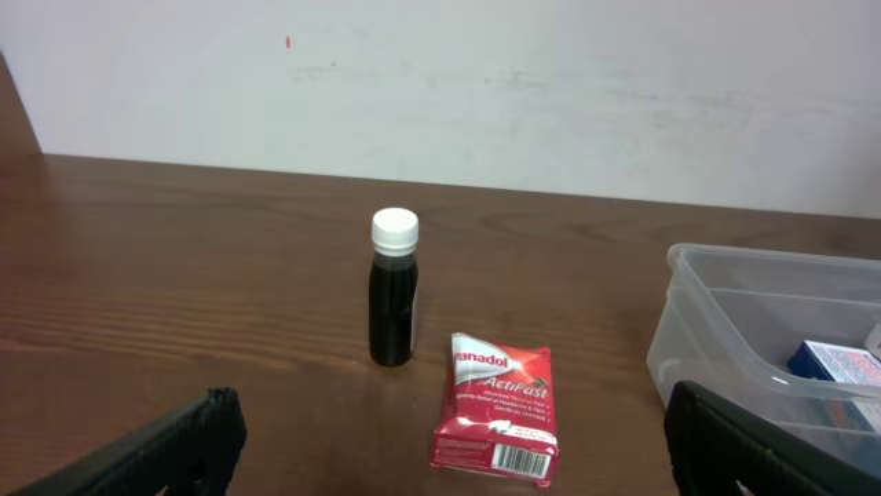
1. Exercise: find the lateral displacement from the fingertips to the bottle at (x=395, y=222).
Left 1.2 in.
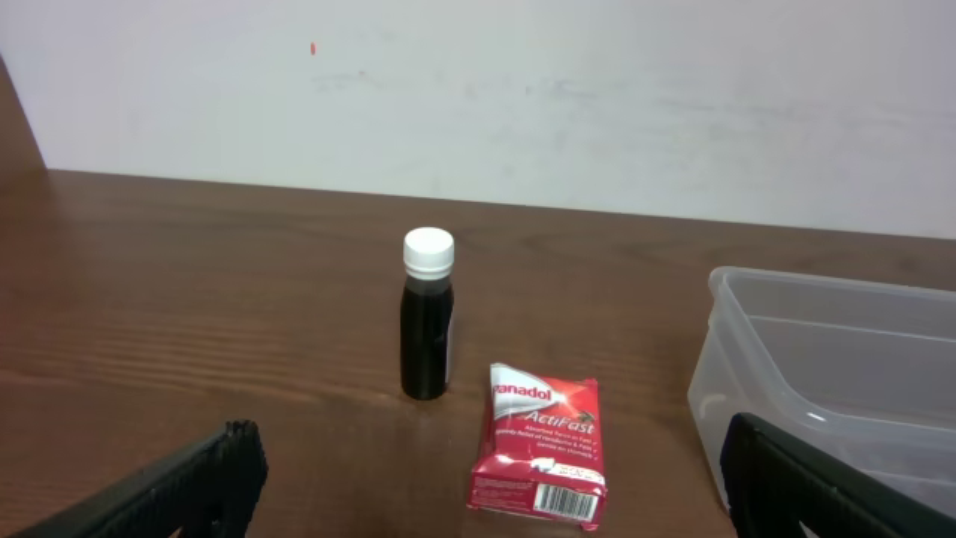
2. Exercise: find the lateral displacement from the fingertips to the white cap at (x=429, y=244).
Left 1.2 in.
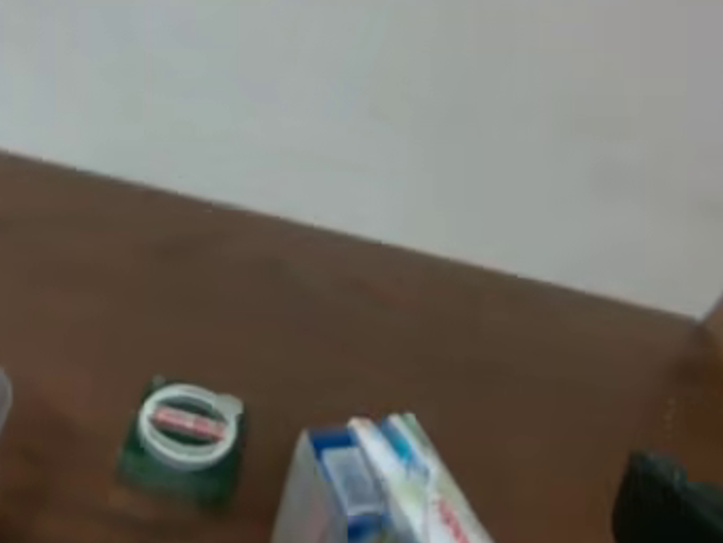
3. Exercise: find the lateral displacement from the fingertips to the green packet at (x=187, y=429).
Left 2.0 in.
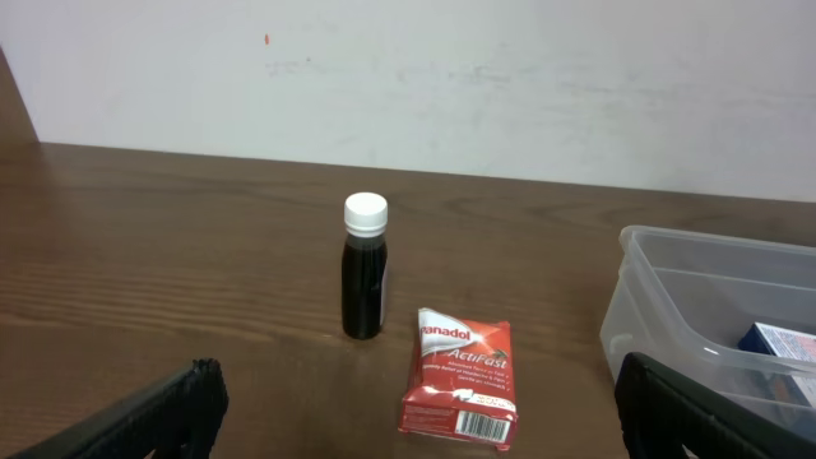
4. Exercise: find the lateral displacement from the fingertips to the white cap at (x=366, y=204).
Left 1.2 in.
